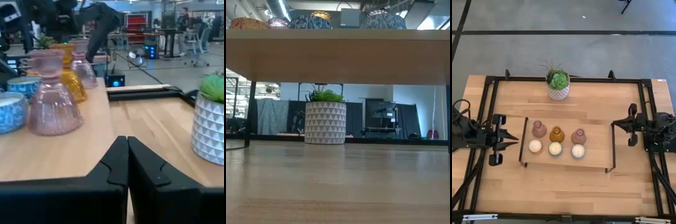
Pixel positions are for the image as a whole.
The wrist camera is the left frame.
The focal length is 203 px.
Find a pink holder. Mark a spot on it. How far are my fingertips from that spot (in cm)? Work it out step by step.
Where the fingertips would meet: pixel (128, 145), depth ~ 10.9 cm
Pink holder: pixel (51, 93), depth ~ 23.4 cm
Ahead = object depth - fingertip depth = 23.4 - 10.9 = 12.5 cm
Right of the fingertips ~ -7.7 cm
Down from the fingertips ~ -3.9 cm
Straight-line distance = sqrt(ahead**2 + right**2 + down**2) = sqrt(12.5**2 + (-7.7)**2 + (-3.9)**2) = 15.2 cm
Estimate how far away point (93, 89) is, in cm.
39.9
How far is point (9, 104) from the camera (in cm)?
22.8
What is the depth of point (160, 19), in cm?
491.9
